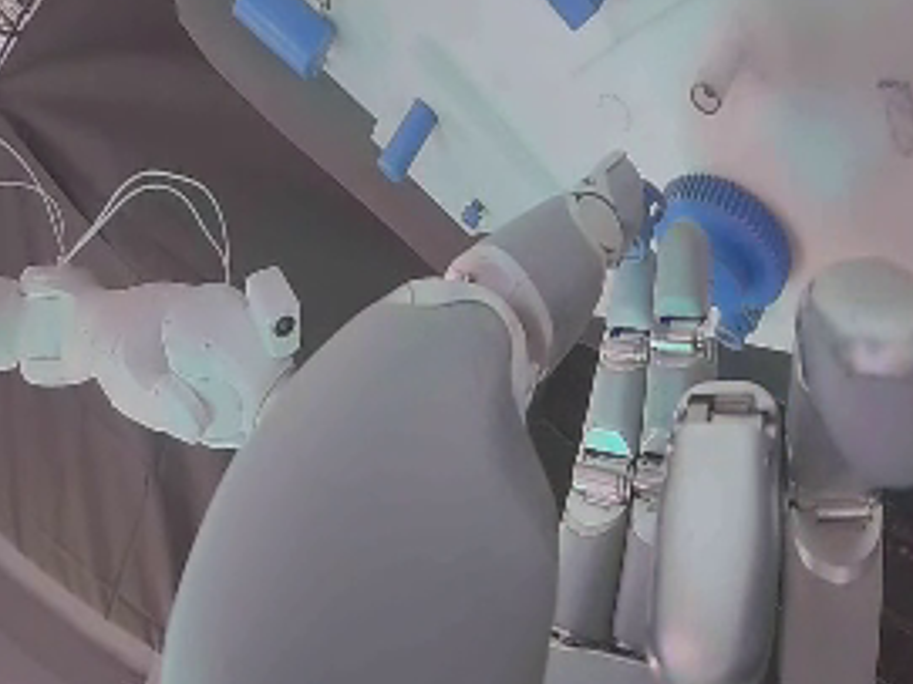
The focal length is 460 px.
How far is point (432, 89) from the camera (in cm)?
21.9
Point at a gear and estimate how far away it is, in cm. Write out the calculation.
Position in the image: (722, 244)
Edge pixels: (692, 176), (767, 304)
Span in pixels = sqrt((767 - 692)**2 + (304 - 176)**2) = 148 px
Real span ~ 5.2 cm
Depth = focal length * real span / span in pixels = 460 * 5.2 / 148 = 16.2 cm
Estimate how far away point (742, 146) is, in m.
0.14
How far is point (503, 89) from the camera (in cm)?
19.7
